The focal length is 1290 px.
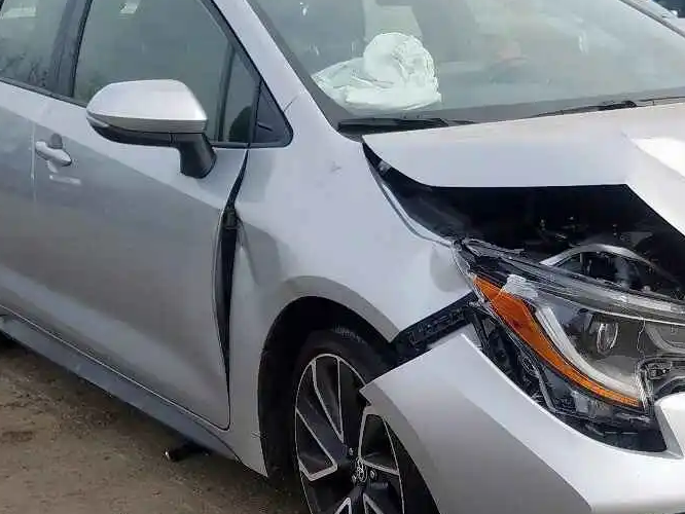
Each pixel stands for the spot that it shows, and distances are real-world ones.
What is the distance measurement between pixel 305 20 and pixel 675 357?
5.25 feet

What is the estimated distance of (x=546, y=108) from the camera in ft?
11.1

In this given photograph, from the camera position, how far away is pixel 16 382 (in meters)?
5.39

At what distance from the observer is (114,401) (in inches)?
200

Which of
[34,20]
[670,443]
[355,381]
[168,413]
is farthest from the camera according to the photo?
[34,20]

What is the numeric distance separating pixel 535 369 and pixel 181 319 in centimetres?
143

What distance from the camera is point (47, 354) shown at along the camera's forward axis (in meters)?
4.73

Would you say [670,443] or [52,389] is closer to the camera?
[670,443]

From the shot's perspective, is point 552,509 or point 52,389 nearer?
point 552,509

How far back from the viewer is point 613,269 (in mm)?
2678

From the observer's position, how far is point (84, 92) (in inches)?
169

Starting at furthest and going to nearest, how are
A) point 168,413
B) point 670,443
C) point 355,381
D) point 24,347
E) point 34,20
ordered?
point 24,347
point 34,20
point 168,413
point 355,381
point 670,443

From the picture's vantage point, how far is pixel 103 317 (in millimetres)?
4124

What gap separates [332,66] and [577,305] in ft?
4.06

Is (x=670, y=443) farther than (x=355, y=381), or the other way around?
(x=355, y=381)

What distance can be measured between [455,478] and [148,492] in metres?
1.79

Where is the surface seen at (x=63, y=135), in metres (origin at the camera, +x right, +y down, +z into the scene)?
(-0.88, -0.38, 4.25)

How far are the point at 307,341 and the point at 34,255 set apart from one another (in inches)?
65.2

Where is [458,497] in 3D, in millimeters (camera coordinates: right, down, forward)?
(238, 496, 2623)

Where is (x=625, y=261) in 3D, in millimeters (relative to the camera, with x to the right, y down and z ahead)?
(593, 9, 2665)

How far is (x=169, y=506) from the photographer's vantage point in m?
4.04

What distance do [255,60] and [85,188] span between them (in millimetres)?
851

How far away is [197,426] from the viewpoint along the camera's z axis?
12.4ft
